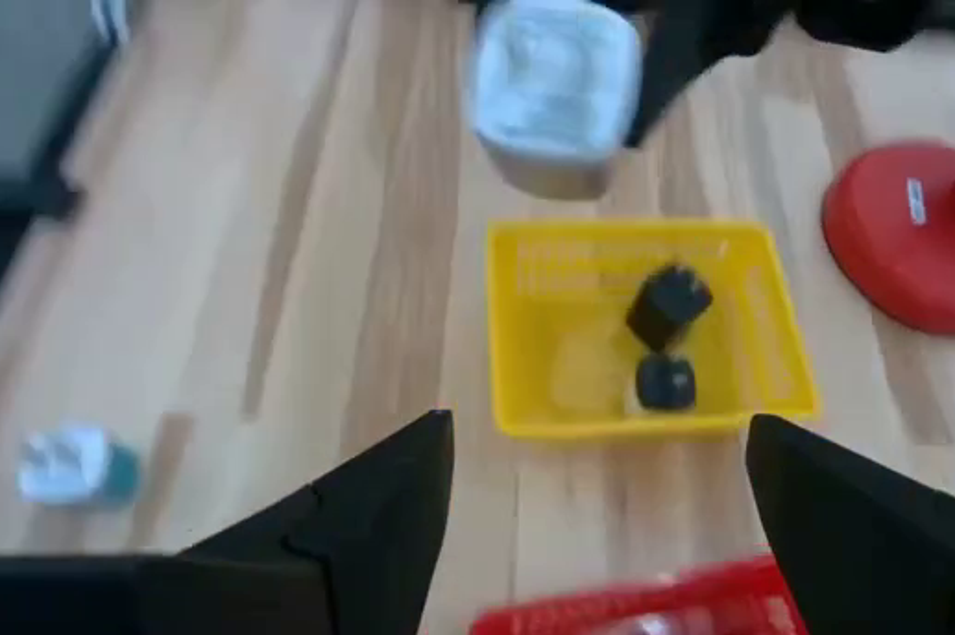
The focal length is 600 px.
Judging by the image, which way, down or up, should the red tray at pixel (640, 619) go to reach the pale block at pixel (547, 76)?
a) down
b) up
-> b
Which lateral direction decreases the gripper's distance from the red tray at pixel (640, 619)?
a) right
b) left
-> a
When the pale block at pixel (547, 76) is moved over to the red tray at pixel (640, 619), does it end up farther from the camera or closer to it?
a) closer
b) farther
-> b
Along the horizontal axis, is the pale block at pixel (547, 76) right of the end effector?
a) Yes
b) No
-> b
